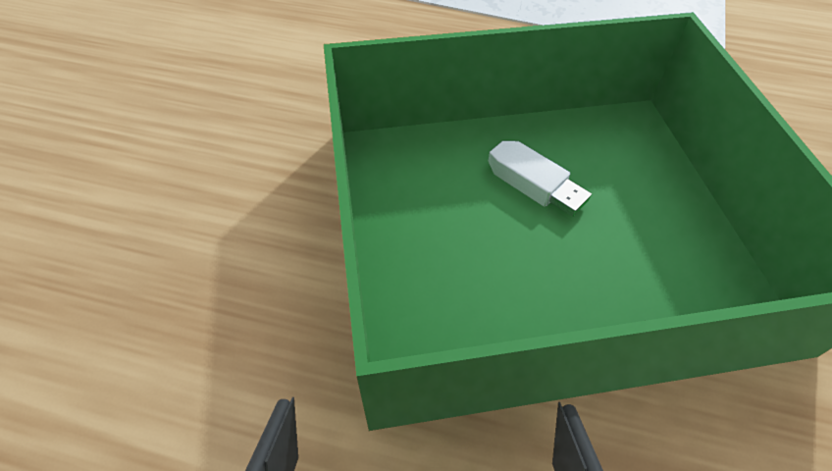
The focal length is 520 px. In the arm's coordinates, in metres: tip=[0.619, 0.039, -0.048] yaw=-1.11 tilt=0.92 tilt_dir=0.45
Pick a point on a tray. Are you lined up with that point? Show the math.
Tray: pixel (529, 268)
Going straight down, the gripper lands at: (423, 451)
Gap right in the image: about 0.039 m
Gap up in the image: about 0.068 m
Image right, in the arm's axes = (cos(yaw), sin(yaw)) = (cos(-1.11), sin(-1.11)) = (0.445, -0.896)
Image up, in the arm's axes = (-sin(yaw), cos(yaw)) = (0.896, 0.445)
Move = gap right * image right + gap up * image up = 0.039 * (0.445, -0.896) + 0.068 * (0.896, 0.445) = (0.078, -0.005) m
Target = tip + move = (0.619, 0.039) + (0.078, -0.005) = (0.697, 0.034) m
Distance to move = sqrt(0.078^2 + (-0.005)^2) = 0.078 m
Lined up (within 0.02 m)? 0.078 >= 0.02, so no
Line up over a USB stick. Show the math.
USB stick: pixel (537, 177)
Going straight down, the gripper lands at: (423, 451)
Gap right in the image: about 0.045 m
Gap up in the image: about 0.106 m
Image right, in the arm's axes = (cos(yaw), sin(yaw)) = (cos(-1.11), sin(-1.11)) = (0.445, -0.896)
Image up, in the arm's axes = (-sin(yaw), cos(yaw)) = (0.896, 0.445)
Move = gap right * image right + gap up * image up = 0.045 * (0.445, -0.896) + 0.106 * (0.896, 0.445) = (0.115, 0.007) m
Target = tip + move = (0.619, 0.039) + (0.115, 0.007) = (0.734, 0.046) m
Distance to move = sqrt(0.115^2 + 0.007^2) = 0.115 m
Lined up before the move (within 0.02 m)? 0.115 >= 0.02, so no
